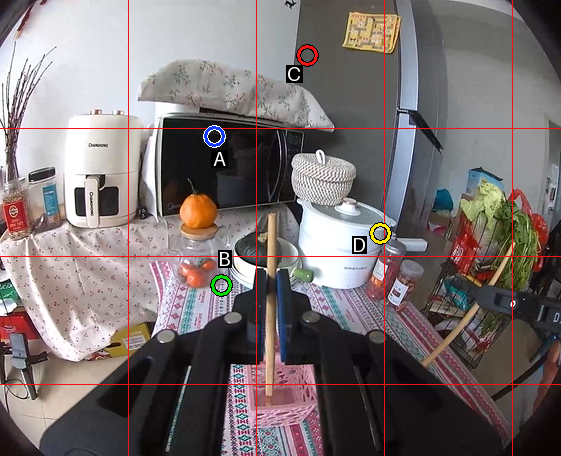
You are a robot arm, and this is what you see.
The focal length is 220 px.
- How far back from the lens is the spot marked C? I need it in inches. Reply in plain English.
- The distance from the camera to the spot marked C is 30.2 inches.
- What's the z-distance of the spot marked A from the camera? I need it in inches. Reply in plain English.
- The estimated depth of the spot marked A from the camera is 19.1 inches.
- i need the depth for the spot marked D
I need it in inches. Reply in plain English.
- The range from the camera to the spot marked D is 16.9 inches.
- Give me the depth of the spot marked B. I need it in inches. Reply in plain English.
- In camera coordinates, the spot marked B has a depth of 18.1 inches.
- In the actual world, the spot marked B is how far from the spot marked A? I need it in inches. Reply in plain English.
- Between the spot marked B and the spot marked A, the distance is 13.9 inches.
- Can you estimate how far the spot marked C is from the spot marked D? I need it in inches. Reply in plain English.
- The spot marked D and the spot marked C sit about 33.9 inches from each other.
